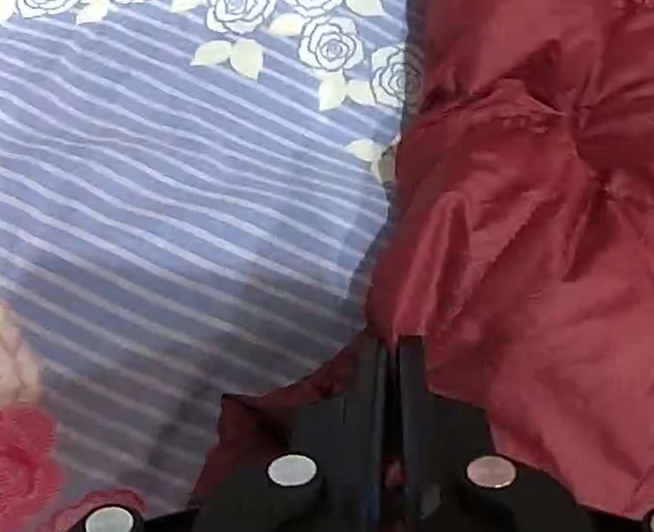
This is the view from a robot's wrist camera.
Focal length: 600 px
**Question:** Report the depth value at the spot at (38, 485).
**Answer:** 12.4 centimetres

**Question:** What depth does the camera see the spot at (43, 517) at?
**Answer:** 12.0 centimetres

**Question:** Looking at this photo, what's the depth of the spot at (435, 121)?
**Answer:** 16.1 centimetres

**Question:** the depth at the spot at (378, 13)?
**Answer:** 20.0 centimetres

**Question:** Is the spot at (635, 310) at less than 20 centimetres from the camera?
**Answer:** yes

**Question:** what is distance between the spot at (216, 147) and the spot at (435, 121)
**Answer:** 6.5 centimetres

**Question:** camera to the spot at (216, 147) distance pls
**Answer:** 17.3 centimetres

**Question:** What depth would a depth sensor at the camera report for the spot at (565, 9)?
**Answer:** 16.7 centimetres

